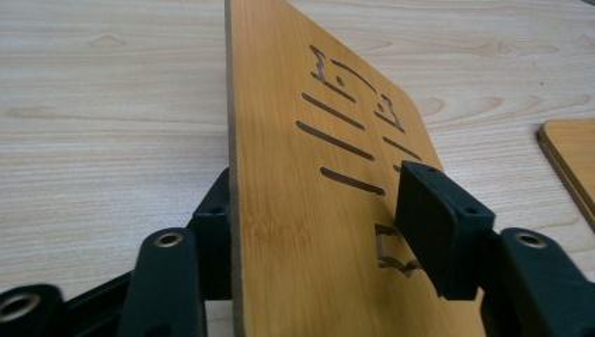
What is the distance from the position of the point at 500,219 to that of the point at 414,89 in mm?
100

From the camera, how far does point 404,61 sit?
228mm

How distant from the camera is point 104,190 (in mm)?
144

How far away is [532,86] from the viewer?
23.6 centimetres

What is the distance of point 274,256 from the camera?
0.220ft

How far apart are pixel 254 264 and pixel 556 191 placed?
0.679 ft

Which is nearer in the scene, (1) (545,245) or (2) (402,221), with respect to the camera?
(1) (545,245)

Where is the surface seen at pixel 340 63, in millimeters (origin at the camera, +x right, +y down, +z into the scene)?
(23, -56, 163)

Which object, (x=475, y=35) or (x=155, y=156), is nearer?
(x=155, y=156)

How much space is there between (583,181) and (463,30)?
153mm

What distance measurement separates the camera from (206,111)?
0.176 m

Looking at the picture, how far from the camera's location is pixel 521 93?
22.9 cm

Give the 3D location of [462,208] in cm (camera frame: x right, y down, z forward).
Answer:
(3.9, 0.9, 7.2)

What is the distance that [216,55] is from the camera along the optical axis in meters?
0.201

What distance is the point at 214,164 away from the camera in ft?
0.523

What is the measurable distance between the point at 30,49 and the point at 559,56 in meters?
0.396
